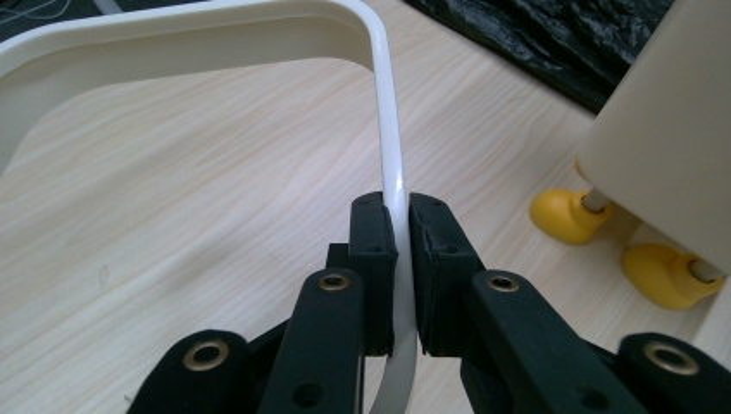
The spot at (666, 323) sits 233 mm from the camera.
The camera sees the spot at (511, 263) at a depth of 253 mm.
Between the spot at (471, 130) and the spot at (700, 288), the nearer to the camera turns out to be the spot at (700, 288).
The picture puts the spot at (292, 149) at a depth of 305 mm.
The distance from the camera to the spot at (238, 235) is 260 mm.
The camera's distance to the spot at (485, 43) comes out to 383 mm.
